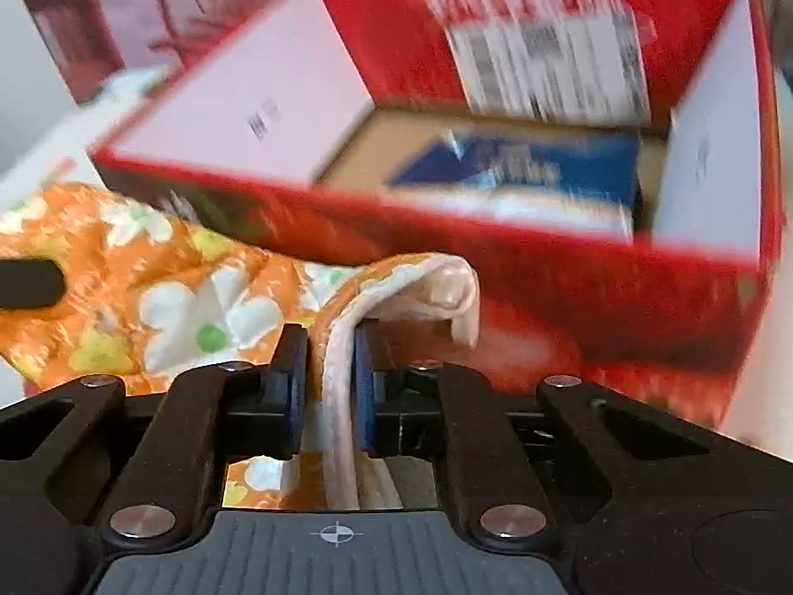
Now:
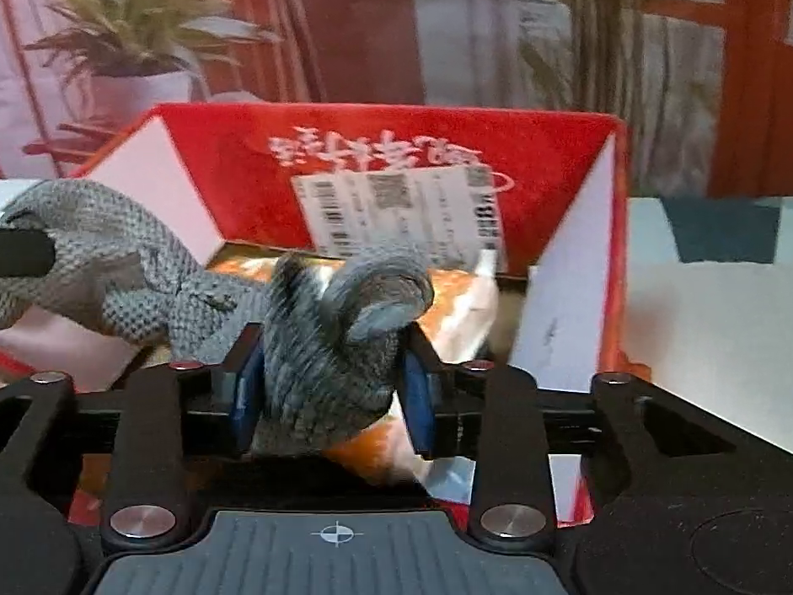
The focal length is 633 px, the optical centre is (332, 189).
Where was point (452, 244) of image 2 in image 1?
[600, 96]
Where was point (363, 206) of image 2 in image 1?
[515, 58]
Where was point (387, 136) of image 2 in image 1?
out of view
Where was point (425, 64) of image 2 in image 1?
out of view
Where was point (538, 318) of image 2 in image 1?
[687, 150]
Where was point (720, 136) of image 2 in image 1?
out of view
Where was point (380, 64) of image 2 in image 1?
out of view
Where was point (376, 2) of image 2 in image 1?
out of view
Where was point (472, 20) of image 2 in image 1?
out of view
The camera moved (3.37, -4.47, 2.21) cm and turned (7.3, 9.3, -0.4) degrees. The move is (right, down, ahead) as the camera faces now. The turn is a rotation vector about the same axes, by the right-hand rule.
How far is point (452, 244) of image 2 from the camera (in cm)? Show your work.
Same point in image 1: (600, 96)
Lens distortion: too large to triangulate
Depth by eye ≈ 38.1 cm
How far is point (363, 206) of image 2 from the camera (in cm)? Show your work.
Same point in image 1: (515, 58)
Lens distortion: too large to triangulate
Depth by eye ≈ 39.5 cm
